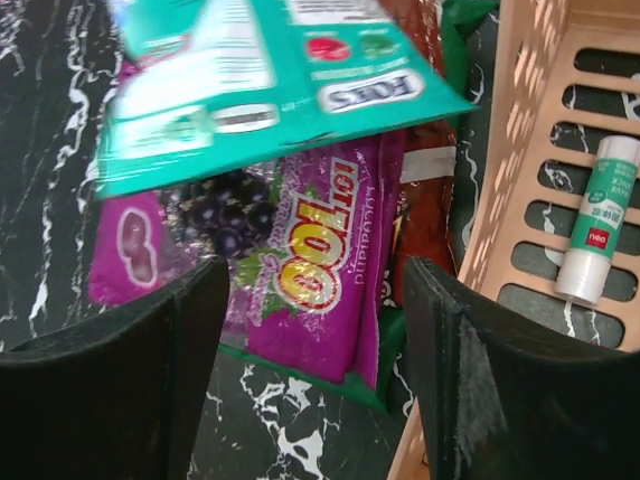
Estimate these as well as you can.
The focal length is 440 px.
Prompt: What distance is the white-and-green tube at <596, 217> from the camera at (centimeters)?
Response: Looks like 20cm.

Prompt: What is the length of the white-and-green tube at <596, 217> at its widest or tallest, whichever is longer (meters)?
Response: Around 0.08m, longest side.

